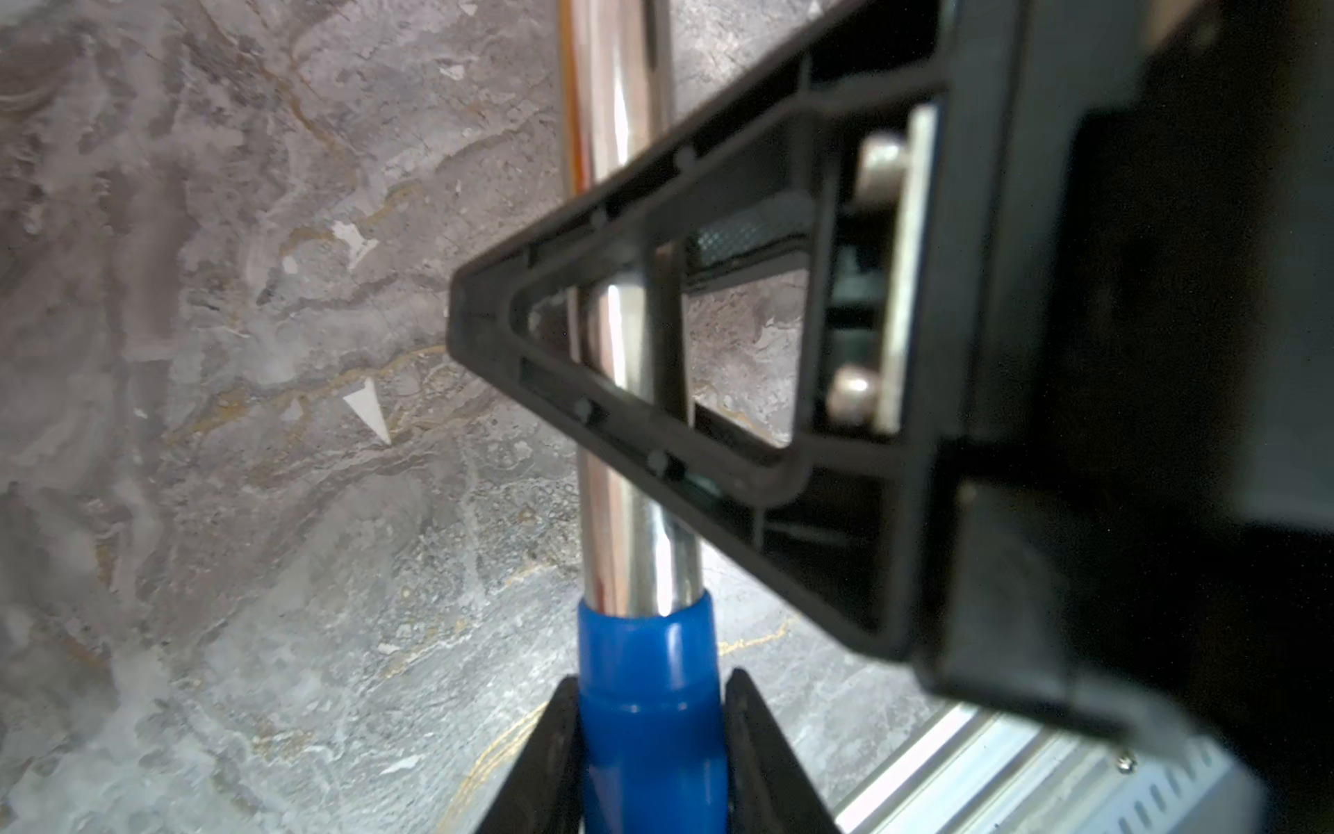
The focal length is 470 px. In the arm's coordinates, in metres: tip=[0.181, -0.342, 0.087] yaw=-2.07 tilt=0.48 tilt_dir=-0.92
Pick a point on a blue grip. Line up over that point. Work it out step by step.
Blue grip: at (650, 702)
Going straight down, the gripper lands at: (654, 691)
Gap right in the image: about -0.006 m
Gap up in the image: about 0.011 m, after correcting for the viewing angle (in raw pixels, the point is below the landing spot)
Image right, in the arm's axes = (cos(yaw), sin(yaw)) = (cos(-2.07), sin(-2.07)) = (-0.479, -0.878)
Image up, in the arm's axes = (-sin(yaw), cos(yaw)) = (0.878, -0.479)
Move = gap right * image right + gap up * image up = -0.006 * (-0.479, -0.878) + 0.011 * (0.878, -0.479) = (0.013, 0.000) m
Target = tip + move = (0.181, -0.342) + (0.013, 0.000) = (0.194, -0.342) m
Distance to move = sqrt(0.013^2 + 0.000^2) = 0.013 m
Lined up already (within 0.02 m)? 0.013 < 0.02, so yes
